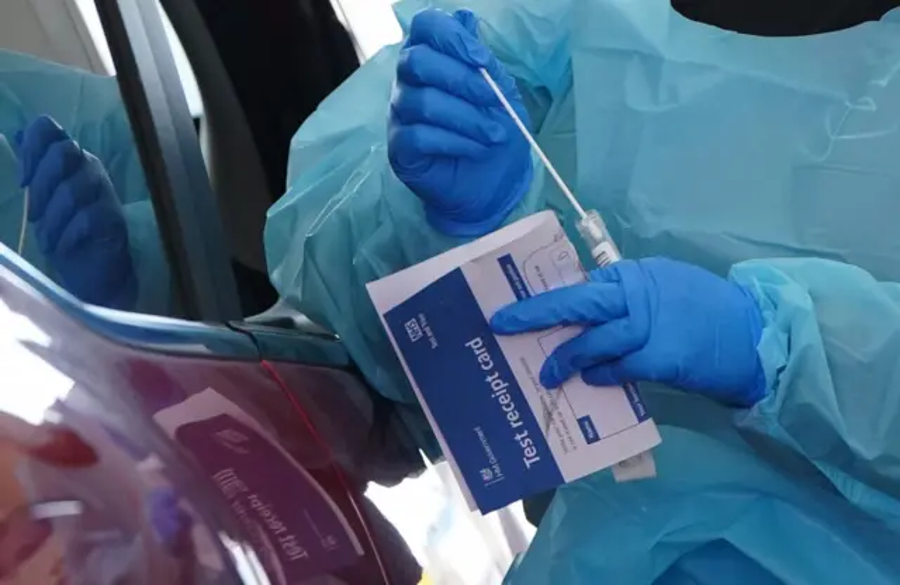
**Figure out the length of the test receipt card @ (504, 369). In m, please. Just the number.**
0.164

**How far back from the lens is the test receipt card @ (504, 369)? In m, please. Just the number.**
0.981

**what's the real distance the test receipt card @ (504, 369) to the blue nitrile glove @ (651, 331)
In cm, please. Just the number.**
9.8

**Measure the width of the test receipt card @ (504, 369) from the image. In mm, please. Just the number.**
112

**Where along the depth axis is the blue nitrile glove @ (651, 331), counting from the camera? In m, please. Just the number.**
0.980

